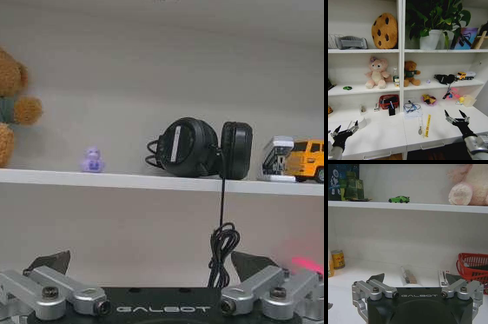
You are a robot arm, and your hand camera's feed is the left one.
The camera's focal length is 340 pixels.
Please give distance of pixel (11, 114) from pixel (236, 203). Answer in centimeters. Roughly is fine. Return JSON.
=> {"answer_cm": 51}
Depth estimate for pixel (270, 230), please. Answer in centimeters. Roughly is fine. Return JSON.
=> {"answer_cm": 81}
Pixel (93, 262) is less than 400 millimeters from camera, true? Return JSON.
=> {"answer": false}
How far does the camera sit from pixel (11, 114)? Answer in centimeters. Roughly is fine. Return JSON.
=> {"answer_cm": 59}
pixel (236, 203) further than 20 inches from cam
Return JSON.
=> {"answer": true}
